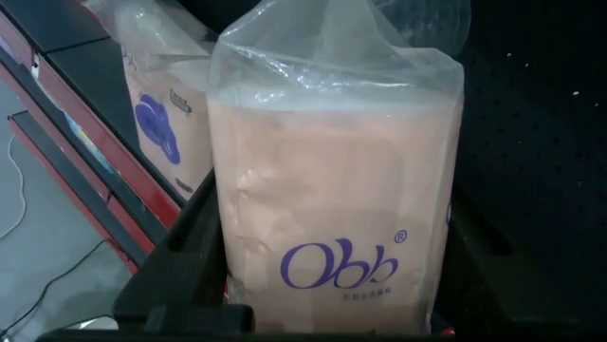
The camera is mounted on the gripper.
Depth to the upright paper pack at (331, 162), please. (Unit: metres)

The depth is 0.073 metres.

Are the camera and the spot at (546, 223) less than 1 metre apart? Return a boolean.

True

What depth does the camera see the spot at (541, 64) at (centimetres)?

About 32.2 centimetres from the camera.

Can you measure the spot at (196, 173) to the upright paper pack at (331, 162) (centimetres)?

About 29.9 centimetres apart.

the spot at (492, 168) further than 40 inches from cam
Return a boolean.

False

